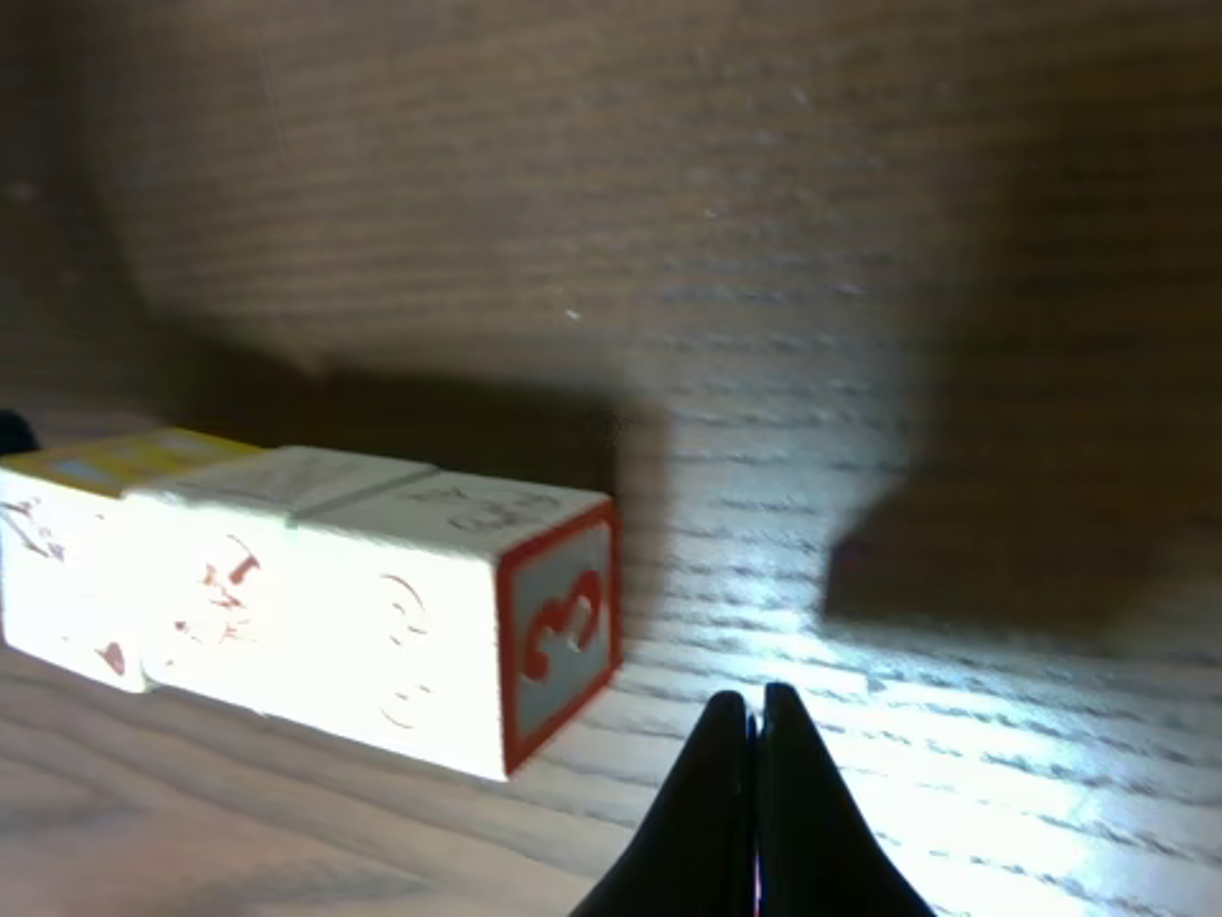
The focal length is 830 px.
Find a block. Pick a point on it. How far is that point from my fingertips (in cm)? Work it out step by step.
Where the fingertips would meet: at (736, 758), depth ≈ 9.5 cm
Block: at (64, 561), depth ≈ 11.5 cm
Forward = object depth − fingertip depth = 11.5 − 9.5 = 2.0 cm
Right of the fingertips ≈ -9.4 cm
Down from the fingertips ≈ -2.0 cm
Distance = √(forward² + right² + down²) = √(2.0² + (-9.4)² + (-2.0)²) = 9.8 cm
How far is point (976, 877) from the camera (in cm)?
11.1
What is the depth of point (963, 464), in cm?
10.0
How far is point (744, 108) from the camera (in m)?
0.101
